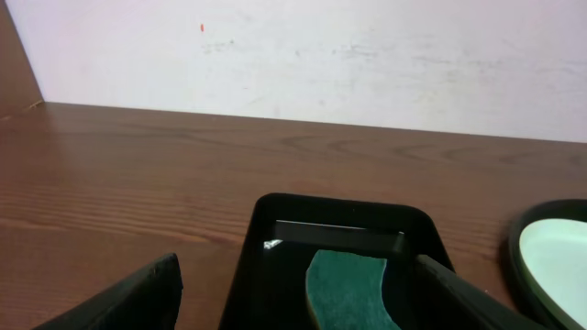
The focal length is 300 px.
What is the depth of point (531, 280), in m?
0.267
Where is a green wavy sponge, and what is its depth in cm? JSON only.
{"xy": [348, 289], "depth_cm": 24.2}
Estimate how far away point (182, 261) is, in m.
0.294
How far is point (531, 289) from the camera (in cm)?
26.1
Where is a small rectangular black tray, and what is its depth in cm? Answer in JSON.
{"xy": [267, 230], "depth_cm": 32.3}
